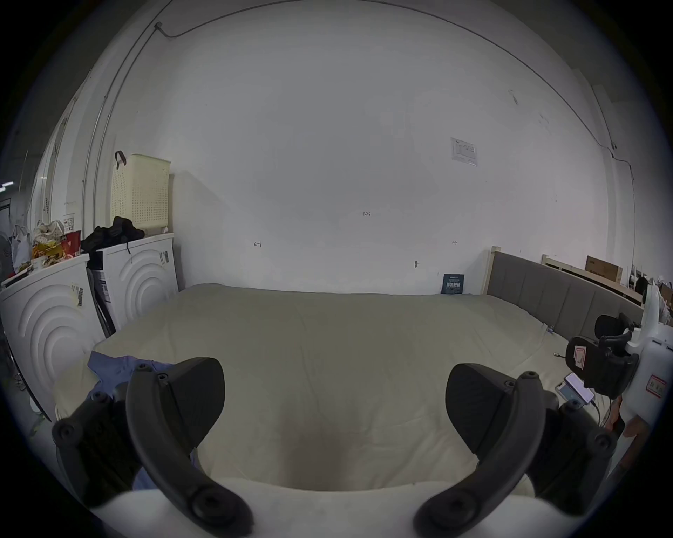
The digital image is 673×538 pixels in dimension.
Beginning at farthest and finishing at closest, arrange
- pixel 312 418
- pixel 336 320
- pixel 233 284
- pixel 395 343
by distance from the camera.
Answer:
1. pixel 233 284
2. pixel 336 320
3. pixel 395 343
4. pixel 312 418

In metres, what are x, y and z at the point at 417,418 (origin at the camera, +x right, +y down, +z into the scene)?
(0.183, 0.340, 0.348)

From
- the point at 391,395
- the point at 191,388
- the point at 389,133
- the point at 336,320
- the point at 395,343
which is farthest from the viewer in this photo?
the point at 389,133

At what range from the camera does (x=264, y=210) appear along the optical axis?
3.579 ft

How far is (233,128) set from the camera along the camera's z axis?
95.0 centimetres

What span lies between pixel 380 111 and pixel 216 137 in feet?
3.499

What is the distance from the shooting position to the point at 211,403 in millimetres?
66

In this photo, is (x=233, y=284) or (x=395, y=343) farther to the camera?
(x=233, y=284)

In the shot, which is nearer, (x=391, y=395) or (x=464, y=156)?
(x=391, y=395)

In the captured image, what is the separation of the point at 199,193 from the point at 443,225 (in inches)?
62.89

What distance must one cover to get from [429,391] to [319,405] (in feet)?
0.944

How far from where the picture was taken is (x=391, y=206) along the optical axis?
1101mm

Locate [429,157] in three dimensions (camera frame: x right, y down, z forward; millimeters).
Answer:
(574, -700, 1025)

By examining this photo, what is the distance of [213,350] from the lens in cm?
53.3

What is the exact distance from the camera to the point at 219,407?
7.0 cm

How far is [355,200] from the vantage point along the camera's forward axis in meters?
1.091

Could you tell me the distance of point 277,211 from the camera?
43.14 inches

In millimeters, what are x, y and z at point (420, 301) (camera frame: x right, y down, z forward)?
(470, 175, 1054)

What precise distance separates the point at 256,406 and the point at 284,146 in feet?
4.034

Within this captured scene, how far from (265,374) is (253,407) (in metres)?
0.114

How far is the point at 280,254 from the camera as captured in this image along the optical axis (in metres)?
1.156

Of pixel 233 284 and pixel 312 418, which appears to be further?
pixel 233 284

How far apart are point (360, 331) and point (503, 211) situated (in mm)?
1377
